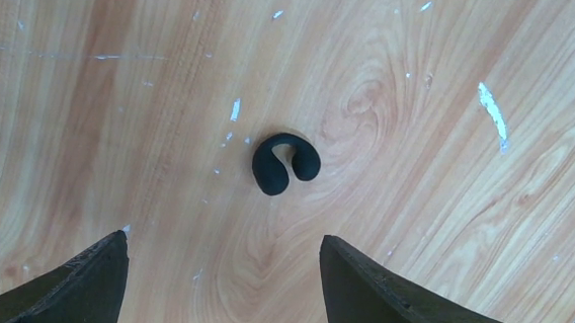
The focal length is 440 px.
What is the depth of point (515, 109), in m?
0.18
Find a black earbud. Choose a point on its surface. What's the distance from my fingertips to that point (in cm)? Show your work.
Where the fingertips would meet: pixel (223, 243), depth ≈ 14.9 cm
Black earbud: pixel (268, 167), depth ≈ 17.4 cm
Ahead = object depth − fingertip depth = 17.4 − 14.9 = 2.5 cm
Right of the fingertips ≈ 1.8 cm
Down from the fingertips ≈ -2.7 cm
Straight-line distance = √(ahead² + right² + down²) = √(2.5² + 1.8² + (-2.7)²) = 4.1 cm
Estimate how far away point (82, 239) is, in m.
0.19
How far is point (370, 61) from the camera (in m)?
0.17
